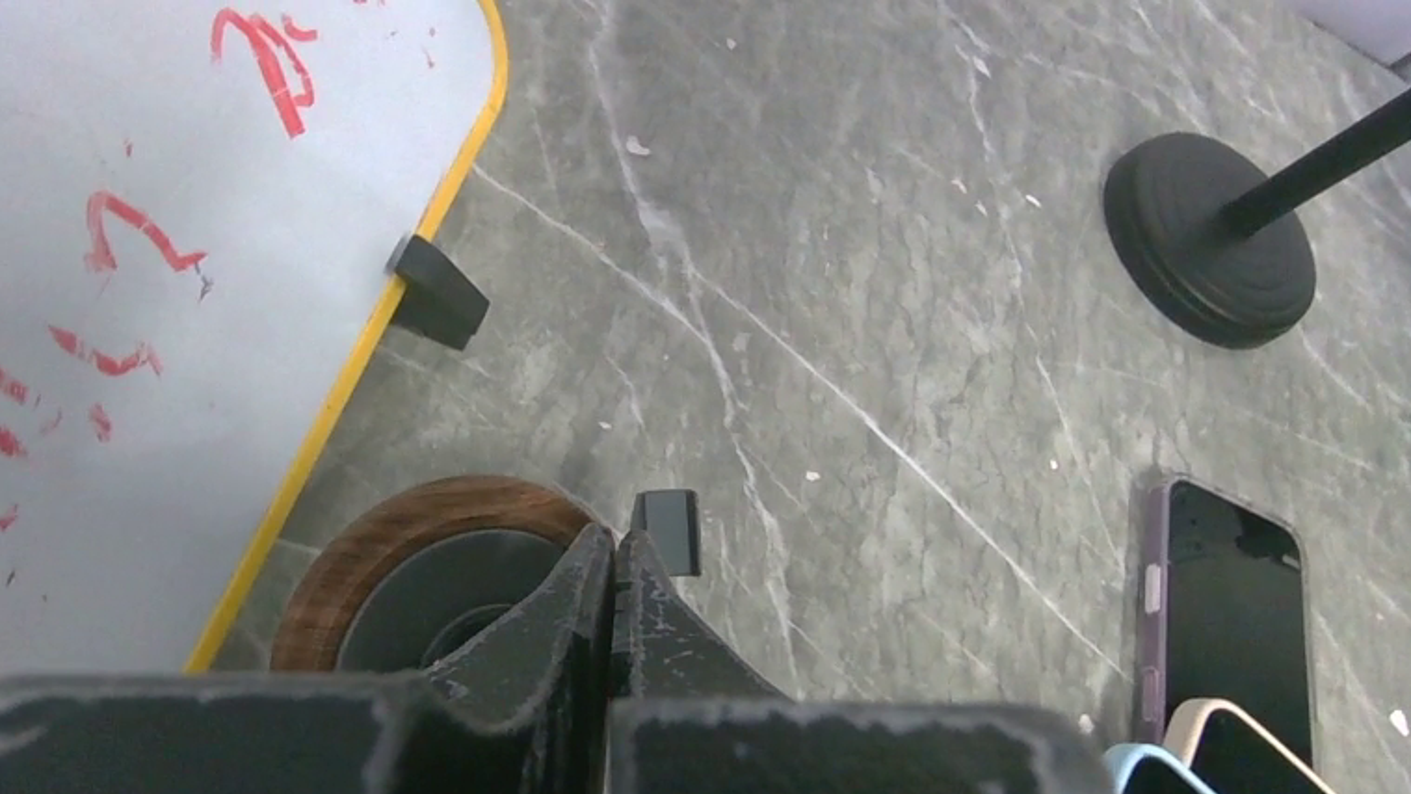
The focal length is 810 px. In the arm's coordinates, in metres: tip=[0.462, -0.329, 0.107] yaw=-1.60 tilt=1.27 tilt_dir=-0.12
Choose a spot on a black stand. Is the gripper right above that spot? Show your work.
Black stand: at (1209, 240)
Where the gripper would land: (540, 626)
Error right in the image: about 0.294 m
Error up in the image: about 0.188 m
Image right, in the arm's axes = (cos(yaw), sin(yaw)) = (cos(-1.60), sin(-1.60)) = (-0.029, -1.000)
Image up, in the arm's axes = (-sin(yaw), cos(yaw)) = (1.000, -0.029)
Move = error right * image right + error up * image up = 0.294 * (-0.029, -1.000) + 0.188 * (1.000, -0.029) = (0.179, -0.299) m
Target = tip + move = (0.462, -0.329) + (0.179, -0.299) = (0.641, -0.628) m
Distance to move = sqrt(0.179^2 + (-0.299)^2) = 0.348 m
Lined up (within 0.02 m)? 0.348 >= 0.02, so no
